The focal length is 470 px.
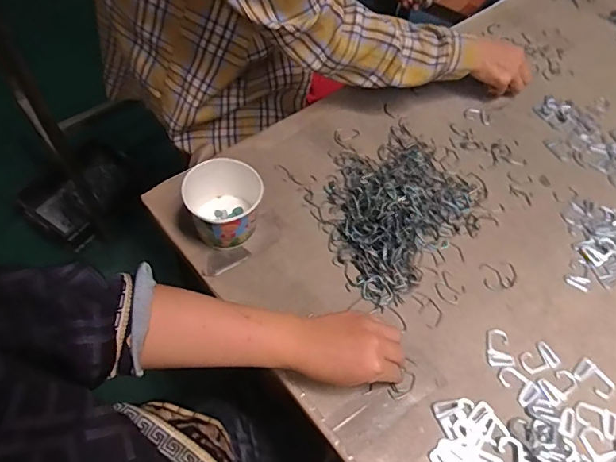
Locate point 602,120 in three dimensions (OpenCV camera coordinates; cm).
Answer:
(46.8, -17.6, 77.8)

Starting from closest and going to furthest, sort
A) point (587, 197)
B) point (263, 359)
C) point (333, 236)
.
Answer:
point (263, 359) → point (333, 236) → point (587, 197)

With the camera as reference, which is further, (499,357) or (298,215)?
(298,215)

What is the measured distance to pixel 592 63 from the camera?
88.0 cm

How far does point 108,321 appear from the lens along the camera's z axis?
0.362 meters

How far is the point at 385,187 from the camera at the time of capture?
64.4 cm

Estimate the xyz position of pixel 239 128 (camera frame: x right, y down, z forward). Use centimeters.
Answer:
(-12.2, -18.0, 82.6)

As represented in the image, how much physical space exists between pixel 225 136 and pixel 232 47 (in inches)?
6.63

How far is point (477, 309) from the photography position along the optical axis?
0.573 meters

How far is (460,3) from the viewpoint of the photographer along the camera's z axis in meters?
1.282

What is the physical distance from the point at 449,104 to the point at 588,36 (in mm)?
380

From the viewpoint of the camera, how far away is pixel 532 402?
514 mm

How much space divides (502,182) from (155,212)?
0.490 m

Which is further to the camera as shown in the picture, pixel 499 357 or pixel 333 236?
pixel 333 236

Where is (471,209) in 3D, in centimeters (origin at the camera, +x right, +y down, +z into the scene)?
(22.2, -3.0, 65.4)

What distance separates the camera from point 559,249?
2.070ft

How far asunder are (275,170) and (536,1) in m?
0.697

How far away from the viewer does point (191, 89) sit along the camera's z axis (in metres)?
0.755

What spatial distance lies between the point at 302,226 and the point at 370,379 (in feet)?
0.801

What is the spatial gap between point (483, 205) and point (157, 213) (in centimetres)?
44.6

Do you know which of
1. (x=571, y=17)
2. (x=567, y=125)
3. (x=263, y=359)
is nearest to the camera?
(x=263, y=359)

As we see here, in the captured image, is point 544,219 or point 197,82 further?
point 197,82

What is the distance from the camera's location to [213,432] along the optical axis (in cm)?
53.1
